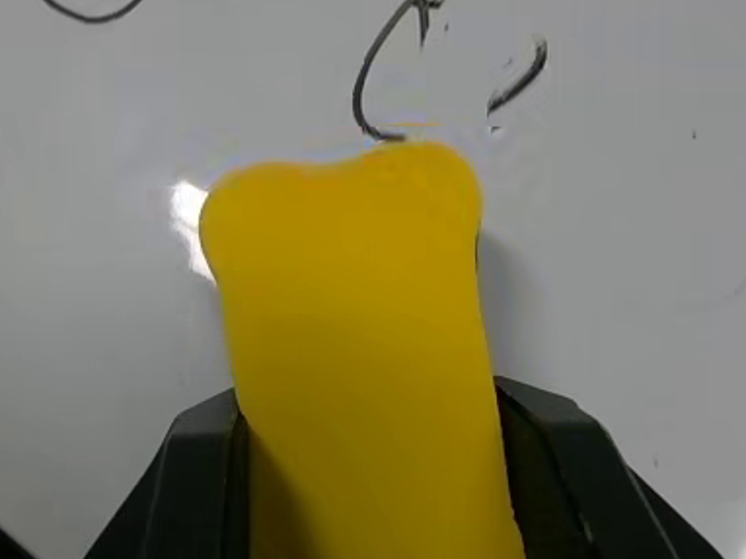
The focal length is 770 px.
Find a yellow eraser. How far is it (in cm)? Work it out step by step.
Location: (386, 544)
Opposite edges: (253, 441), (496, 413)
Size in the image = √((496 - 253)² + (441 - 413)²) = 245 px
Real size ≈ 2.8 cm
Depth = focal length × real size / size in the image = 770 × 2.8 / 245 = 8.8 cm
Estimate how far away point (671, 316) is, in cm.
10.9
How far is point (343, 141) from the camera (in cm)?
12.9
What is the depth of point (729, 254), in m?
0.109
